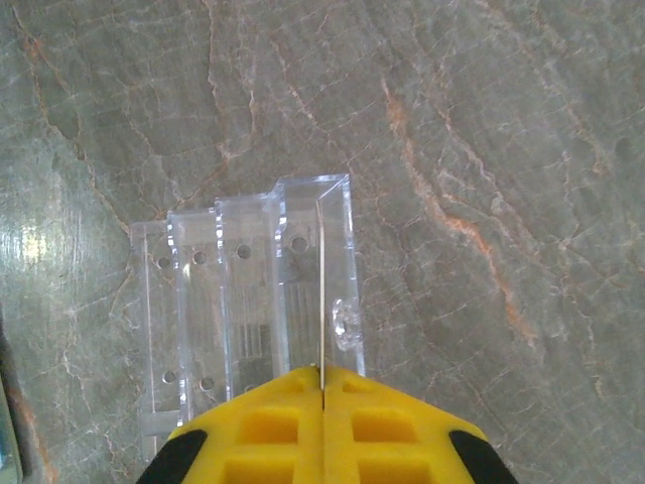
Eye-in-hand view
[request] Please identify which of the spot at (383, 439) and the spot at (214, 143) is nearest the camera.
[reply] spot at (383, 439)
[request] If you measured straight from the spot at (383, 439) to the spot at (38, 449) with a ruler, what would you get? (Unit: centimeters) Digits only.
[reply] 22
[request] Say which is more distant from the camera: the spot at (38, 449) or the spot at (623, 268).
[reply] spot at (623, 268)
[request] How far off is the spot at (623, 268) from the spot at (212, 394)? (Unit: centimeters) Digits only.
[reply] 25
[request] What's the depth of the spot at (306, 111) in this frame? (Unit: centimeters) Digits only.
[reply] 23
[request] Report the depth value at the spot at (79, 208). (Unit: centimeters) Digits only.
[reply] 22
